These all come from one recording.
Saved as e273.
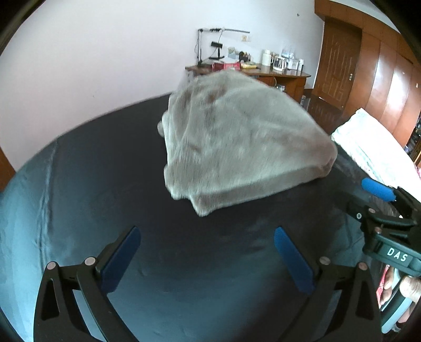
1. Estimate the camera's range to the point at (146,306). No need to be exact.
Approximately 0.13 m.
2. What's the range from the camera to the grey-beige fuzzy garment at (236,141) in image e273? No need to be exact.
Close to 0.18 m.
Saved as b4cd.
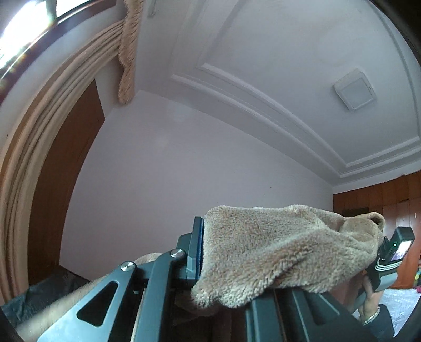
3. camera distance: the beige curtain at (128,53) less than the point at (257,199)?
yes
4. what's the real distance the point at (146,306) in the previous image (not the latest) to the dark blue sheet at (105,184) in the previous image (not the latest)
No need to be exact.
Close to 0.21 m.
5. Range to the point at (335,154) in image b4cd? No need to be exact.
About 2.33 m.
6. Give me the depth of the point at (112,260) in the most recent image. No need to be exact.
Roughly 1.42 m from the viewpoint.
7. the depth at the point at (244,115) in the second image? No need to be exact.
I'd say 2.15 m.
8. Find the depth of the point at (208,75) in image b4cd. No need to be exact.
1.66 m.
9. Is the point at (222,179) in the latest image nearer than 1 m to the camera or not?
no
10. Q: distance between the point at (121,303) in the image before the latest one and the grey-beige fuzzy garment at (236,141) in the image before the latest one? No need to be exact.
Around 0.24 m, point to point.
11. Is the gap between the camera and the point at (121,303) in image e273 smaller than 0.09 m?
no
